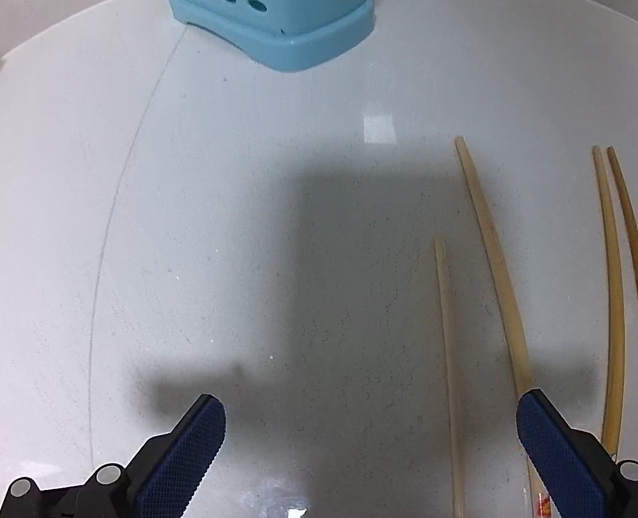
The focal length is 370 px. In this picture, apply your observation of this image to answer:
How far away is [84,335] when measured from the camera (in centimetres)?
14.6

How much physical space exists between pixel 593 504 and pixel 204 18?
0.29 metres

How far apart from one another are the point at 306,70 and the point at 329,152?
0.06m

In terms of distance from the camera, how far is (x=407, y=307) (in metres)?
0.14

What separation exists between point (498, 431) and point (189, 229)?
0.509 feet

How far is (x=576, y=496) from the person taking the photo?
0.06 metres

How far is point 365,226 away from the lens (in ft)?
0.50

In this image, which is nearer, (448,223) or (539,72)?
(448,223)

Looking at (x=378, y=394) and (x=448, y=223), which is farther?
(x=448, y=223)

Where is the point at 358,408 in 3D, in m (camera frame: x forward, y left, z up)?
(0.127, -0.014, -0.055)

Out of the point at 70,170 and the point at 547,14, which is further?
the point at 547,14

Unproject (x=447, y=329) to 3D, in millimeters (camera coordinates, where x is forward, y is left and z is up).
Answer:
(134, -50, -27)

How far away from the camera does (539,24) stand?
0.20 metres

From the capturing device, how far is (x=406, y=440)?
0.398 feet

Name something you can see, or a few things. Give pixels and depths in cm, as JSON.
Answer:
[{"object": "thin pale chopstick", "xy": [453, 385], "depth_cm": 12.7}]

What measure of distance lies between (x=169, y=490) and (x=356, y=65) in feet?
0.68

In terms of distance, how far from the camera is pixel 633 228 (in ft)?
0.47

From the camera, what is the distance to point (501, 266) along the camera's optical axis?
5.53 inches
